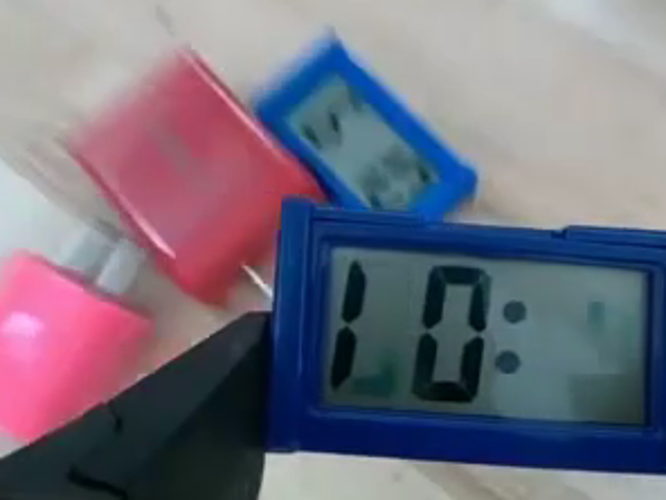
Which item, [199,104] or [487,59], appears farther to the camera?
[487,59]

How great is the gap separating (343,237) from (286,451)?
0.029 meters

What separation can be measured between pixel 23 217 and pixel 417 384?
0.168m

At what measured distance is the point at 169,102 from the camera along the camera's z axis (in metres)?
0.197

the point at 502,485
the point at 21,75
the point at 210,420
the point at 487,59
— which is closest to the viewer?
the point at 210,420

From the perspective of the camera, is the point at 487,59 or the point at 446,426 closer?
the point at 446,426

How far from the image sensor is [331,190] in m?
0.202

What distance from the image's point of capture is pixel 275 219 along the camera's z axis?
0.197m

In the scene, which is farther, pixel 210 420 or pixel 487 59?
pixel 487 59

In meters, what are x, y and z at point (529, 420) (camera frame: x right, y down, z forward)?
(0.026, 0.023, 0.096)

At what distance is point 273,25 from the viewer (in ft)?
0.758

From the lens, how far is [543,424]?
0.095 metres

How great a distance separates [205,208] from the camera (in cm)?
18.9

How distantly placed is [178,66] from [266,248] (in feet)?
0.179

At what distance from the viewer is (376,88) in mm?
204

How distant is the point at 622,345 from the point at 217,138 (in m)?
0.127

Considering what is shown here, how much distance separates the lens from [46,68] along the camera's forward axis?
0.239 meters

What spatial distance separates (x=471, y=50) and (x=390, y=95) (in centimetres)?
3.7

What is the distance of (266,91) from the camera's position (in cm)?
20.7

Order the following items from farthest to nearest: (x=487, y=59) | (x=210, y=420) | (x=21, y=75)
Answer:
1. (x=21, y=75)
2. (x=487, y=59)
3. (x=210, y=420)

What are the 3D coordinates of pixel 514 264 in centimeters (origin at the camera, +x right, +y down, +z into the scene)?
(2.5, 0.2, 9.9)

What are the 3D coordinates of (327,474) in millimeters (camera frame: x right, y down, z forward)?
(-1, 59, 199)

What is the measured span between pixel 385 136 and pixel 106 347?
0.305ft
